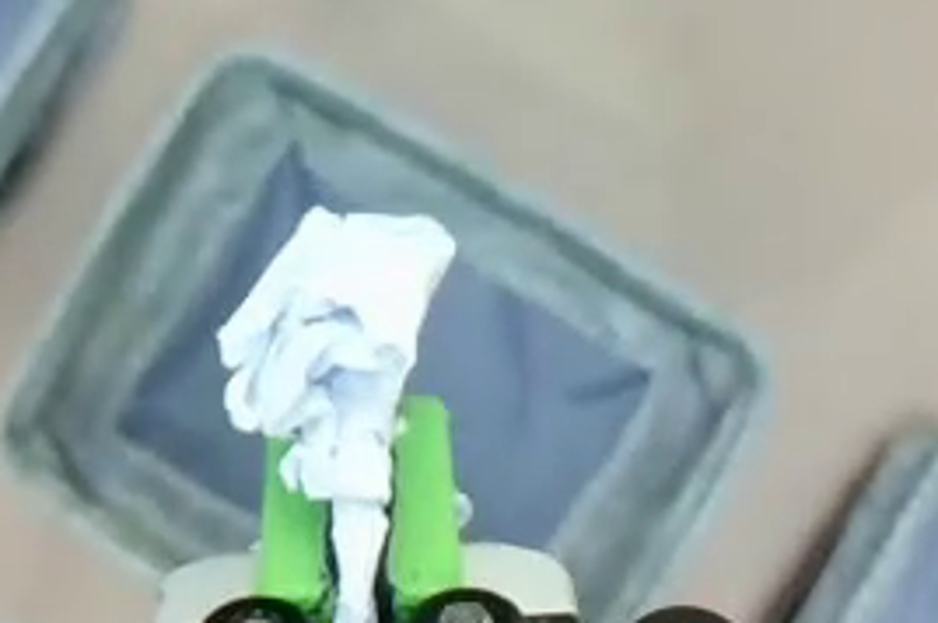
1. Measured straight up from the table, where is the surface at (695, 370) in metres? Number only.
0.024
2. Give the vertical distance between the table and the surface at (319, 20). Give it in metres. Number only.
0.000
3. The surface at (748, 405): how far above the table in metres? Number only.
0.071
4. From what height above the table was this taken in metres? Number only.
0.613
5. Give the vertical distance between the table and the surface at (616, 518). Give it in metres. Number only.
0.019
